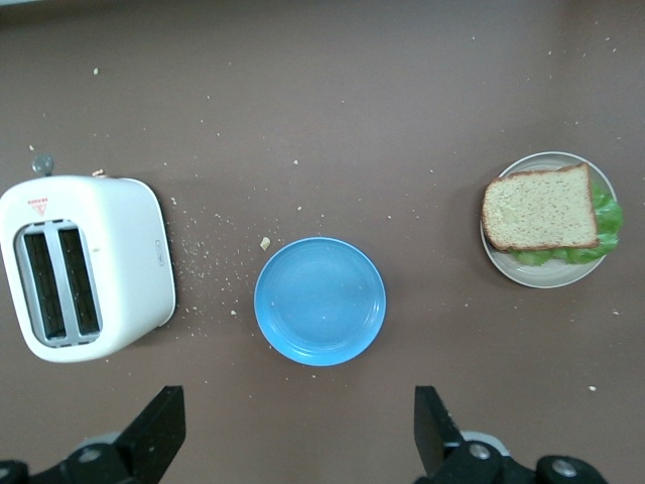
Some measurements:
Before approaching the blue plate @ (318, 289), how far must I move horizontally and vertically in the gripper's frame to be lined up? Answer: It's 1 mm left and 42 mm down.
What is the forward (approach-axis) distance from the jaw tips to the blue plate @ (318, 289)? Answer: Still 433 mm.
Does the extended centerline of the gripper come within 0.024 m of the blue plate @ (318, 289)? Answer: nope
